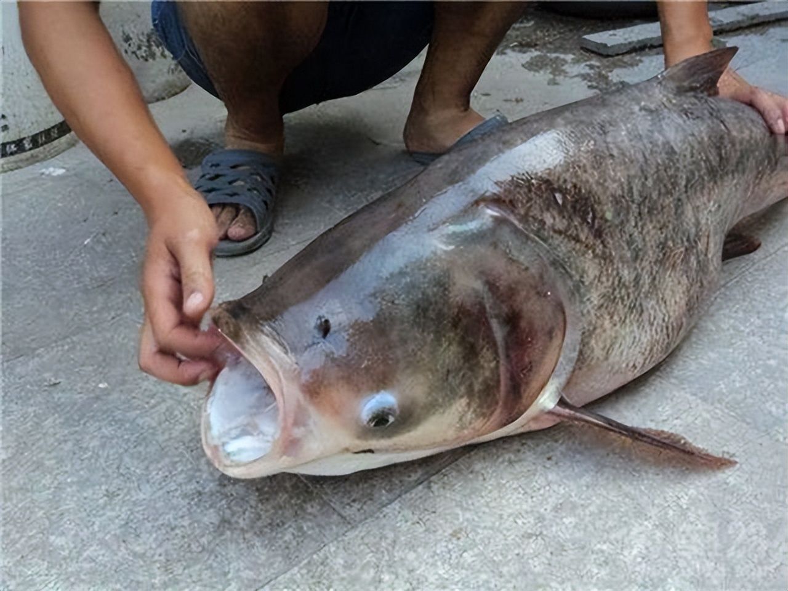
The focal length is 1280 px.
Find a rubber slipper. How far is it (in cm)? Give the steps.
Position in the image: (241, 191)
Edges: (231, 149), (253, 250)
Apparent size = √((253 − 231)² + (250 − 149)²) = 103 px
True size ≈ 14.6 cm
Distance = focal length × true size ÷ apparent size = 1280 × 14.6 ÷ 103 = 181.4 cm
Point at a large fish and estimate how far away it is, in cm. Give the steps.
Position in the image: (498, 285)
Edges: (207, 443), (782, 140)
Apparent size = √((782 − 207)² + (443 − 140)²) = 650 px
True size ≈ 64.1 cm
Distance = focal length × true size ÷ apparent size = 1280 × 64.1 ÷ 650 = 126.2 cm
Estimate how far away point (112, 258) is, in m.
1.737
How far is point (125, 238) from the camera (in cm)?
179.4
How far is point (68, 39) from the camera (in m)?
1.320
